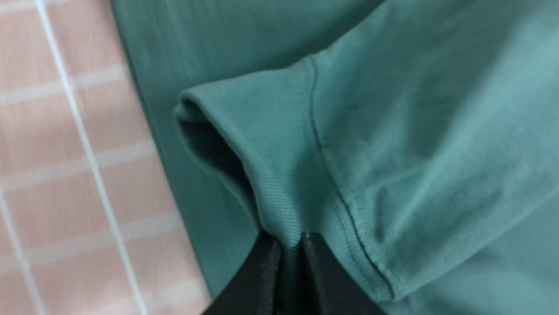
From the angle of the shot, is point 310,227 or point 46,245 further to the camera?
point 46,245

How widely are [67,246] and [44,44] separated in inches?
3.75

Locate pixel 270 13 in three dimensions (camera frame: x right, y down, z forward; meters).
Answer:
(-0.005, -0.070, 0.187)

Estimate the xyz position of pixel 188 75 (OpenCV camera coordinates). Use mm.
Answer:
(-44, -41, 185)

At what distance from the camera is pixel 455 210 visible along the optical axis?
172 millimetres

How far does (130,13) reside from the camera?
0.18 m

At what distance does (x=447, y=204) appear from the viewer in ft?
0.57

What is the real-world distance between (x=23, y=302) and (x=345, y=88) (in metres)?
0.19

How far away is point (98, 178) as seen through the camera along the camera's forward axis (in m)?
0.19

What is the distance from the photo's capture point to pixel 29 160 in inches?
7.33

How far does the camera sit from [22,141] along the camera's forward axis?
0.18 metres

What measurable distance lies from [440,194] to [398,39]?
0.241 feet

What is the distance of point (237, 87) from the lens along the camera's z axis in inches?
5.73

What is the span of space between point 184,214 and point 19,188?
7.8cm

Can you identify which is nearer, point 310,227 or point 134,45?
point 310,227

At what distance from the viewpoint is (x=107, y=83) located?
0.602ft

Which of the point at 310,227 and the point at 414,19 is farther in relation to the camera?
the point at 414,19

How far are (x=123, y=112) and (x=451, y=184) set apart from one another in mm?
153

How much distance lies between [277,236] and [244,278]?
23 mm

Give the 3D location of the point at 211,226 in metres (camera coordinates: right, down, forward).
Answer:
(-0.035, 0.032, 0.195)

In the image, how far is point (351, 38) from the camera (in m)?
0.18
